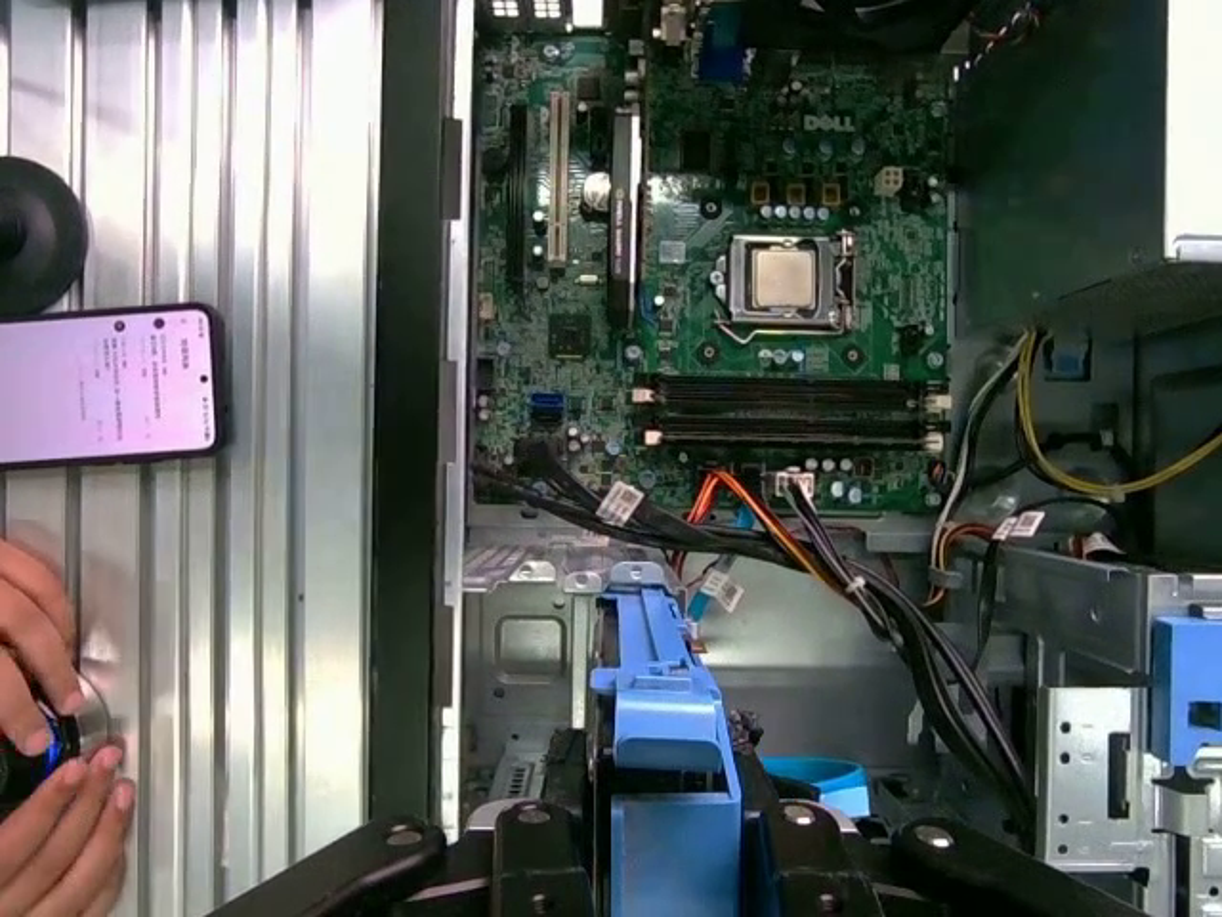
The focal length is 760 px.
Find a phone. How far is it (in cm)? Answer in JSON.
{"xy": [104, 386], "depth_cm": 38.7}
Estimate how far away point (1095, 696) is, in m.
0.245
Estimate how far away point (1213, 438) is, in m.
0.333
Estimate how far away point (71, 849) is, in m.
0.369
